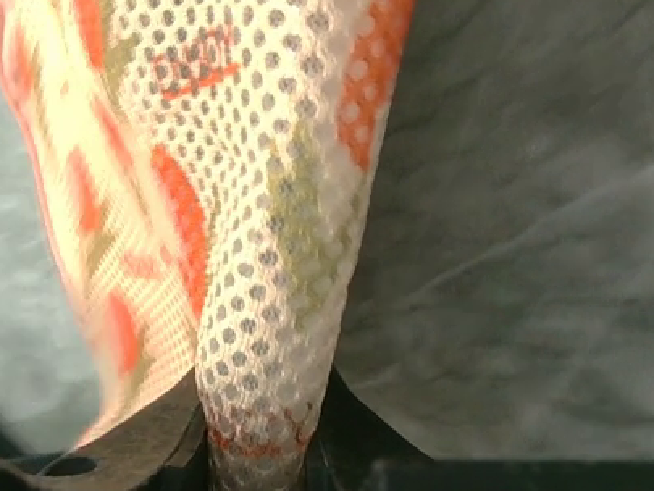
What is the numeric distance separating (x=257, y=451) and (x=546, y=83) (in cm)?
7.9

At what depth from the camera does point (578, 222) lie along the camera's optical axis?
11.6 cm

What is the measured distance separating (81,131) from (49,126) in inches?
0.69

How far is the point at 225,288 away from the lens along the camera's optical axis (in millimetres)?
92

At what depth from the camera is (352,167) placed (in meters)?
0.091

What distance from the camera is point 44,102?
0.561ft

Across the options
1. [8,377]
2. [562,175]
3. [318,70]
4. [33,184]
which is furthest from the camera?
[8,377]

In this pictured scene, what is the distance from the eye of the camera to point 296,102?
0.088m

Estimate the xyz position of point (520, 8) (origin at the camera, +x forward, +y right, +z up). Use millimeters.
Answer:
(113, 33, 41)

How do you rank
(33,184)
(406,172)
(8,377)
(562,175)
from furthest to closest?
(8,377), (33,184), (406,172), (562,175)

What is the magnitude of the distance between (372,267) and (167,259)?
0.049 meters

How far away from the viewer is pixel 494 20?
0.117m

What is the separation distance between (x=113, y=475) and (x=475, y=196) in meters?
0.089

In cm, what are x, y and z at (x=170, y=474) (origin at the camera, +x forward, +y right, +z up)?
(6.8, -1.7, -2.5)

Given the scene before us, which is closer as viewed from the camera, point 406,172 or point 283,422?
point 283,422

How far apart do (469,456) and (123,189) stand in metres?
0.105

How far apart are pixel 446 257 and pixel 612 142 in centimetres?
4.2

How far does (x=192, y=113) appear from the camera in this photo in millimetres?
114

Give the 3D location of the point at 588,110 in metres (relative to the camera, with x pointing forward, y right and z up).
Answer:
(0.110, 0.044, 0.023)

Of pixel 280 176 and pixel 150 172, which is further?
pixel 150 172

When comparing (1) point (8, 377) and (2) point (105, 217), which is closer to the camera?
(2) point (105, 217)

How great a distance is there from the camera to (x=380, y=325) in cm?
15.9

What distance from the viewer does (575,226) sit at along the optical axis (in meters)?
0.117
